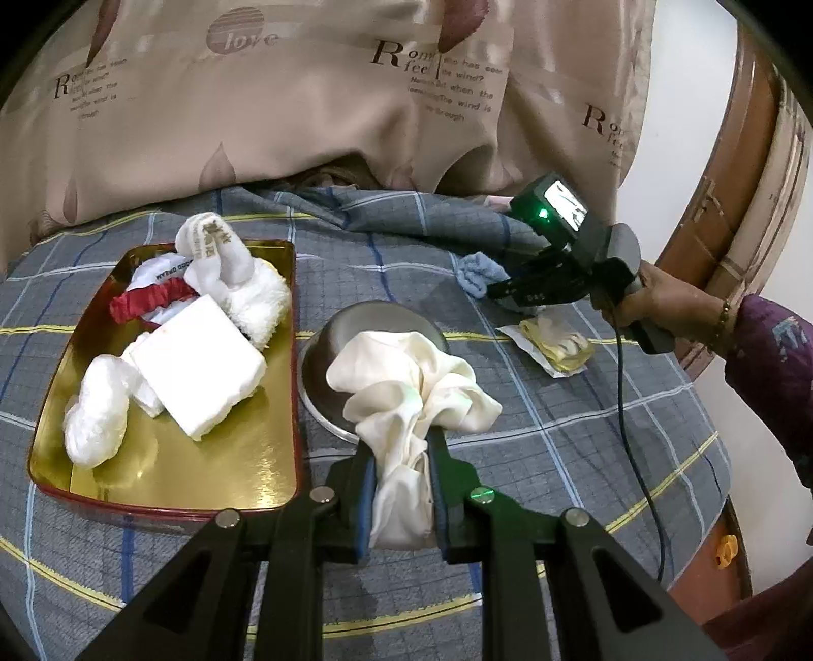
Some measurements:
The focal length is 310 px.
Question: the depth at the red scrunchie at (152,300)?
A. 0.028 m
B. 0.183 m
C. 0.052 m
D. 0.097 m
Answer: B

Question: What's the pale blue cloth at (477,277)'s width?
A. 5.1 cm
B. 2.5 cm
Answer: A

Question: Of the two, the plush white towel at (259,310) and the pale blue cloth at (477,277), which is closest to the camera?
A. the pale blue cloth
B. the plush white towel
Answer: B

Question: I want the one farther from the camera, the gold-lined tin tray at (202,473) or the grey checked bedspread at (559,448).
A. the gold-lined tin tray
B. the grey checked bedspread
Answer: B

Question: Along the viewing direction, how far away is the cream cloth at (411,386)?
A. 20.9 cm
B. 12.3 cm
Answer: B

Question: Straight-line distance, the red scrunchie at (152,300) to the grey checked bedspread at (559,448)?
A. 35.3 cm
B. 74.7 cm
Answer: A

